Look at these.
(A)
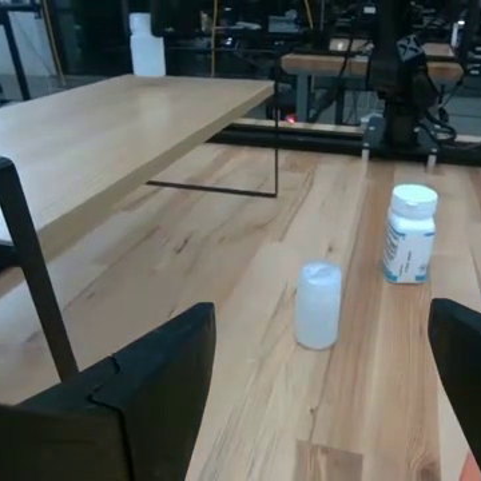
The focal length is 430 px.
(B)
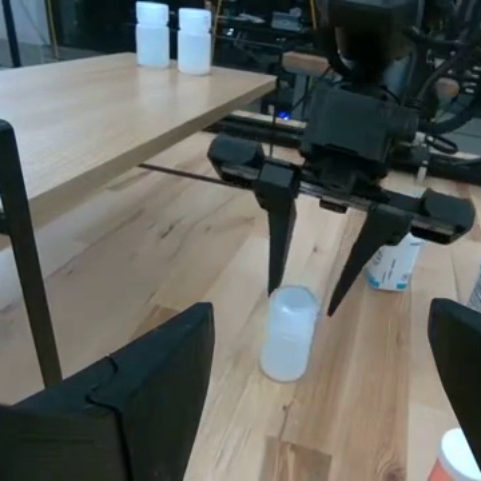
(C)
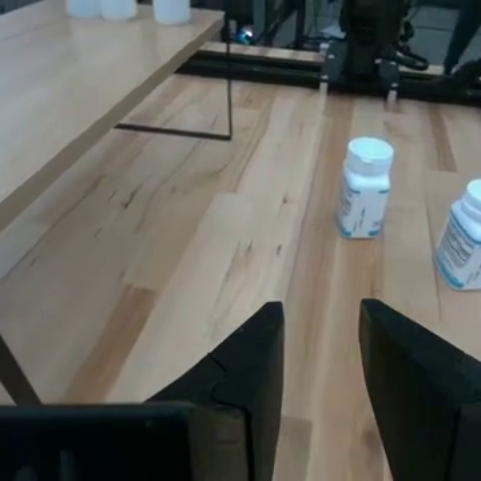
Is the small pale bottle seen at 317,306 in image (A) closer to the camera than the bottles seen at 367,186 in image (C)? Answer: Yes.
